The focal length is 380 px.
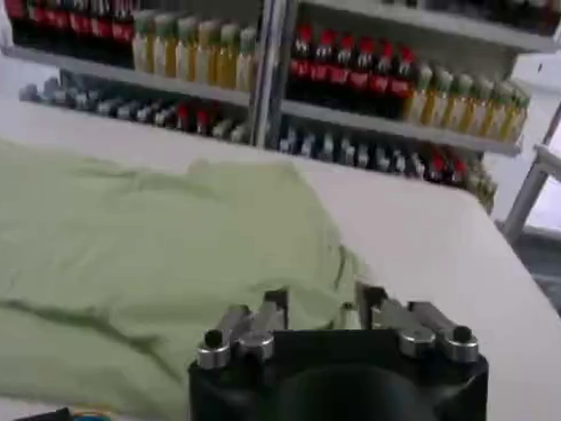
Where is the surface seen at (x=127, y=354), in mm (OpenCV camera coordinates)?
(-110, 103, 281)

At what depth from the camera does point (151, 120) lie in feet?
4.807

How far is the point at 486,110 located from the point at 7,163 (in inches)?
52.27

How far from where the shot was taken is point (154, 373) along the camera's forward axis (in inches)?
10.59

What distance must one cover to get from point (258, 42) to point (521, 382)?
1.154 metres

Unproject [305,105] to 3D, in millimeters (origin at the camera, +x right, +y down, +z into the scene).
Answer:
(89, -362, 1317)

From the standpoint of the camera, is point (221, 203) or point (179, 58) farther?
point (179, 58)

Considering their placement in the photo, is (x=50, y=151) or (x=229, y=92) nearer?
(x=50, y=151)

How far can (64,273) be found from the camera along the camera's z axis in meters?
0.344

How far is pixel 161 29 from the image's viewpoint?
1.324 meters

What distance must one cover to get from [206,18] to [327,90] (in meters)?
0.572

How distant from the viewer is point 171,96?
1618mm

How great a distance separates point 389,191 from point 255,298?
359 mm

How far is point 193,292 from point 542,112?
204.5 cm

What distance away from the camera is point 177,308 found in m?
0.321

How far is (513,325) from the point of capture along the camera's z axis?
36.4cm

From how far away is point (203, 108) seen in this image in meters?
1.527

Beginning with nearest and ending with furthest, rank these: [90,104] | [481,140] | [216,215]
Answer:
[216,215], [481,140], [90,104]

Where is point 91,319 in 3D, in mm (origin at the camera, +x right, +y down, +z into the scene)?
(-146, 85, 306)

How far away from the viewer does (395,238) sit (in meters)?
0.486

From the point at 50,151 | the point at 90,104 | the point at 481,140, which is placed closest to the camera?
the point at 50,151

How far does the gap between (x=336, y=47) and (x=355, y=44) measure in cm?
7.7
